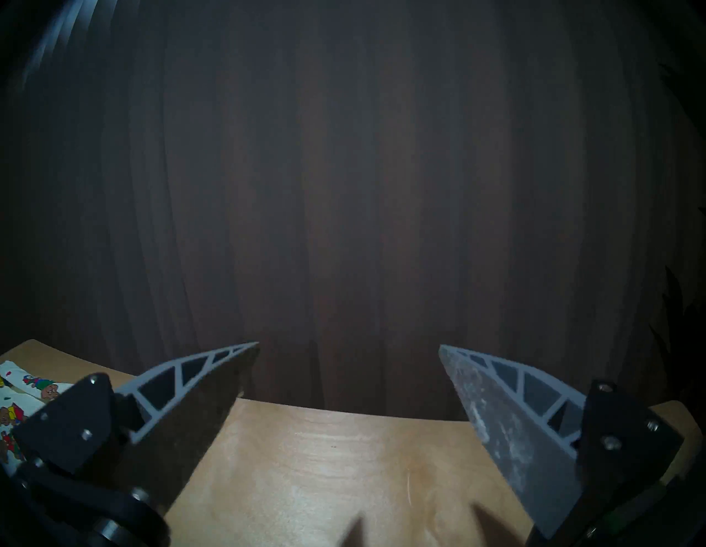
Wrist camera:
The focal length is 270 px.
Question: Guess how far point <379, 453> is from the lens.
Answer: Depth: 9.2 in.

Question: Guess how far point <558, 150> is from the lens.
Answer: Depth: 22.8 in.

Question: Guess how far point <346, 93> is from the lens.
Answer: Depth: 26.3 in.

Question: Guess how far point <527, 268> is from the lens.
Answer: Depth: 26.4 in.

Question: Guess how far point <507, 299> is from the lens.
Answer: Depth: 27.7 in.

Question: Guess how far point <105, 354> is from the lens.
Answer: Depth: 42.9 in.

